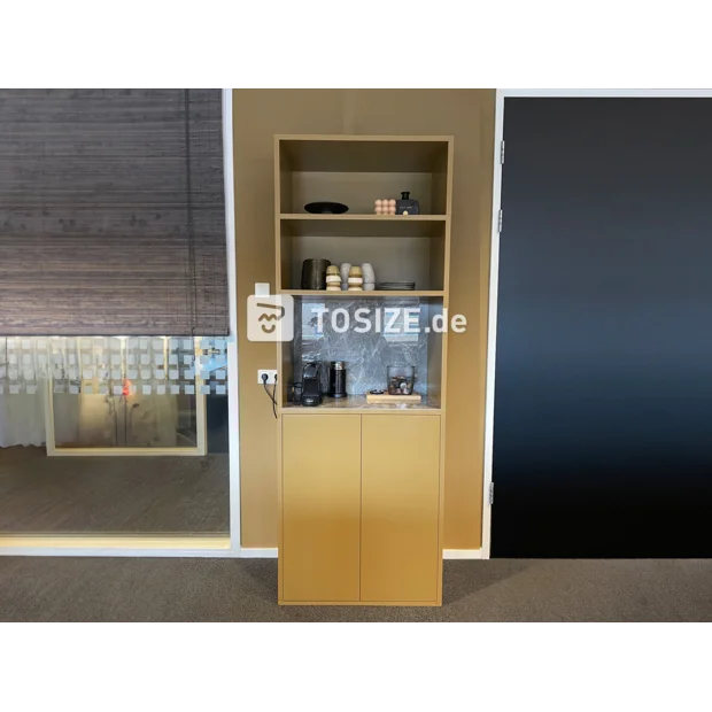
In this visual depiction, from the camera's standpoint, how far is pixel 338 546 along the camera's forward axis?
6.40 ft

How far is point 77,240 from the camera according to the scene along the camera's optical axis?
2.21 meters

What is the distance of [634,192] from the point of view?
220cm

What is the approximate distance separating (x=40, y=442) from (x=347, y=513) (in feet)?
6.32

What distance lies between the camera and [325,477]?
1.92 metres

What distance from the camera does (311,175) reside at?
2168 mm

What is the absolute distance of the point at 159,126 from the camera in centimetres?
215

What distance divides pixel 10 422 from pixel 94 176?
150cm

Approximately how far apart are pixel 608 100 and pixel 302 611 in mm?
2939

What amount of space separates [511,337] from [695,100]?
1502 millimetres

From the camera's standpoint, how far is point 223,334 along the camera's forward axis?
7.43 ft

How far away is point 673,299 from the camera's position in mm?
2242

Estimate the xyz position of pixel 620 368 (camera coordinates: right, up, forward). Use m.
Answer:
(1.43, -0.07, 2.28)

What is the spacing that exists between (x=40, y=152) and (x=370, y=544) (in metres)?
2.57

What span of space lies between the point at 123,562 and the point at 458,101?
307 cm

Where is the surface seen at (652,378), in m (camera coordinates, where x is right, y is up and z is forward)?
(1.61, -0.12, 2.29)

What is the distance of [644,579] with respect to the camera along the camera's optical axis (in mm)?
2234

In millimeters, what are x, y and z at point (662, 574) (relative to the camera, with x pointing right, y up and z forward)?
(1647, -1177, 2266)
